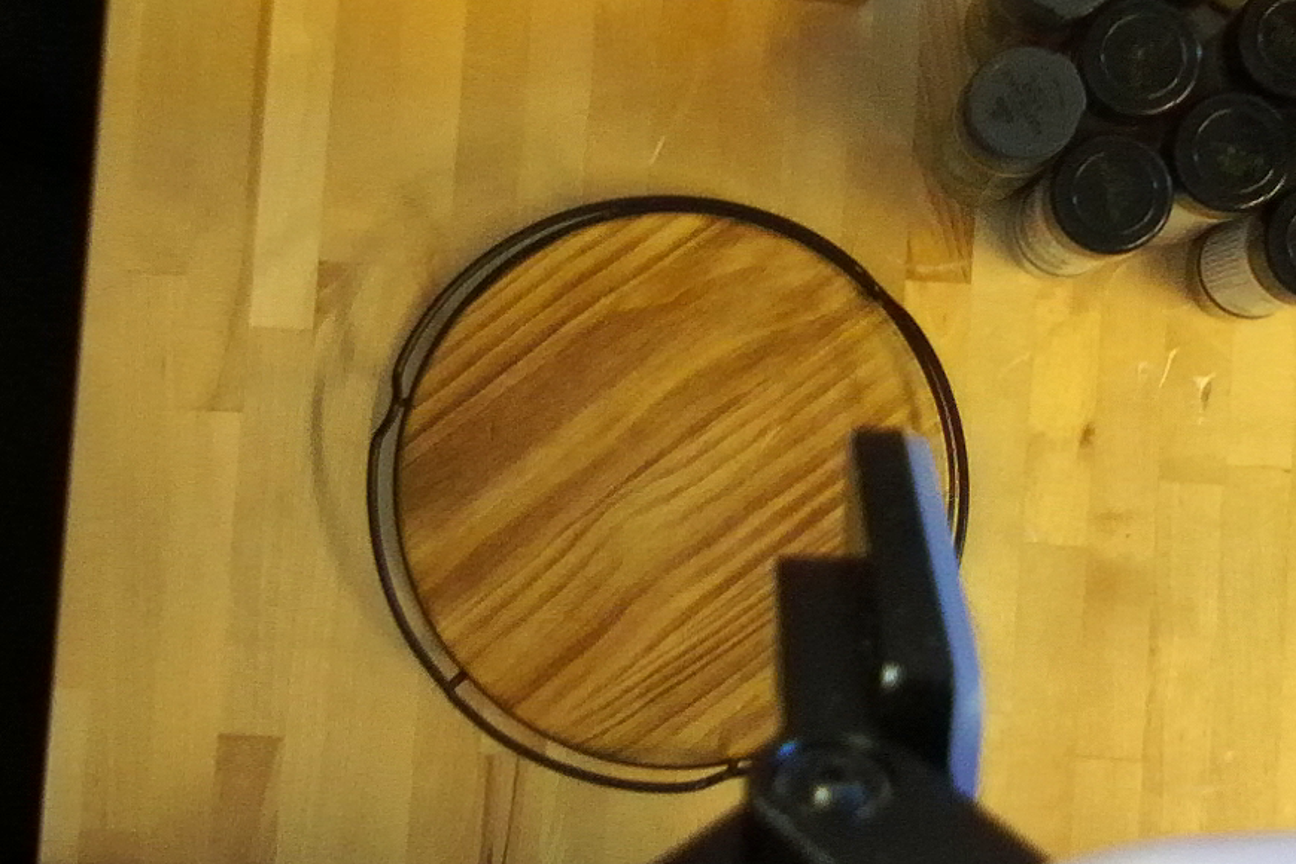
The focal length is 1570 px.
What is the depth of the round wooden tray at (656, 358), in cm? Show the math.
Real size ≈ 24.6 cm
Edge pixels: (447, 693), (841, 251)
Size in pixels = sqrt((841 - 447)^2 + (693 - 251)^2) = 592 px
Distance = focal length * real size / size in pixels = 1570 * 24.6 / 592 = 65.2 cm
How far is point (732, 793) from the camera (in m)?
0.662
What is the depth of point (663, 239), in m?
0.649
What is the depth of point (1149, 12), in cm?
56.3
